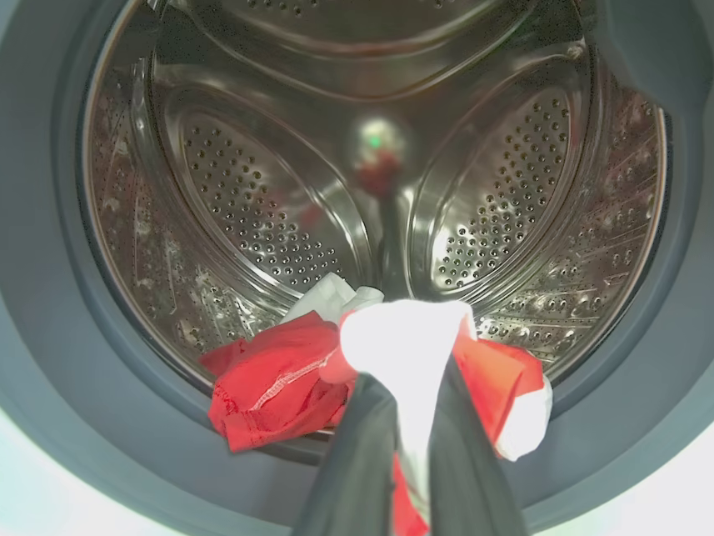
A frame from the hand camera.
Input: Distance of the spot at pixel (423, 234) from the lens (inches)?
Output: 19.9 in.
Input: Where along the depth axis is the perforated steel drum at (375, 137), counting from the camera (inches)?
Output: 17.7 in.
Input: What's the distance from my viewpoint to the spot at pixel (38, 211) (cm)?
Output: 16.4 cm.
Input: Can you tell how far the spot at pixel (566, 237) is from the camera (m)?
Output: 0.466 m.
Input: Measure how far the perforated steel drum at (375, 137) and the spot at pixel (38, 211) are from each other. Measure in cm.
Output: 34.0 cm.
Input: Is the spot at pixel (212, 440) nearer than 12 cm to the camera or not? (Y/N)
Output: N.
